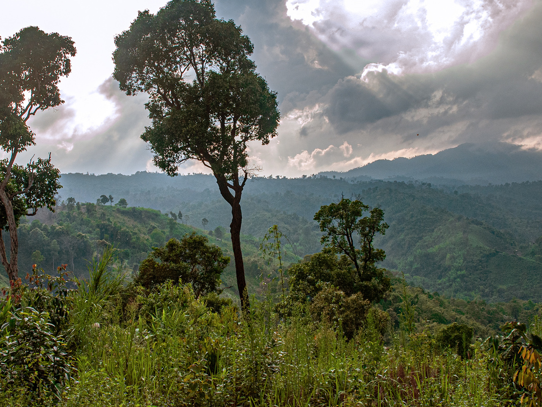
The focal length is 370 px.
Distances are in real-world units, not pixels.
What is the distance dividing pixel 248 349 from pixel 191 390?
2.37 feet

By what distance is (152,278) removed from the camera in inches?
676

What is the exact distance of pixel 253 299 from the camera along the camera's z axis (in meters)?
4.27

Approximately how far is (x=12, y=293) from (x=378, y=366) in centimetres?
455

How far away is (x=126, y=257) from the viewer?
6044cm

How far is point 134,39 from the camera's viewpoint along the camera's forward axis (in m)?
13.6

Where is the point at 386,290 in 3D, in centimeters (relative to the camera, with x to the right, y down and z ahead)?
(622, 471, 1991)

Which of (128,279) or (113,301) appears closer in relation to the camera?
(113,301)

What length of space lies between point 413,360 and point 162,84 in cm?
1275

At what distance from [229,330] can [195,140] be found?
8789 millimetres

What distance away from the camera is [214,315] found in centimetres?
616

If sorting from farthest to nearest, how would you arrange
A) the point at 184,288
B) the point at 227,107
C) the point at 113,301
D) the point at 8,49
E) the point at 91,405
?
1. the point at 8,49
2. the point at 227,107
3. the point at 184,288
4. the point at 113,301
5. the point at 91,405

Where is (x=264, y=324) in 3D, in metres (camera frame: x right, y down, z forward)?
(-0.07, 1.46, 4.37)

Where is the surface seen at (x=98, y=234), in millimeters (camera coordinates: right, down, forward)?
(-37123, 6819, 78894)

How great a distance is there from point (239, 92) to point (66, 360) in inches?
429

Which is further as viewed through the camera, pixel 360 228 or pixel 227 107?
pixel 360 228

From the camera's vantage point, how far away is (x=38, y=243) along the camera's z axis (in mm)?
67969

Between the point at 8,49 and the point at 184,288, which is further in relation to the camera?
the point at 8,49

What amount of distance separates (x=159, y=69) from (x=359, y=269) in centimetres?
1403

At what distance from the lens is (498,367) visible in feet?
12.4

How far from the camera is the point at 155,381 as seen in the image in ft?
12.8

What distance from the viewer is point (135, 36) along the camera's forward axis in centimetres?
1359

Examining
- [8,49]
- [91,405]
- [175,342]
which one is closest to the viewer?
[91,405]
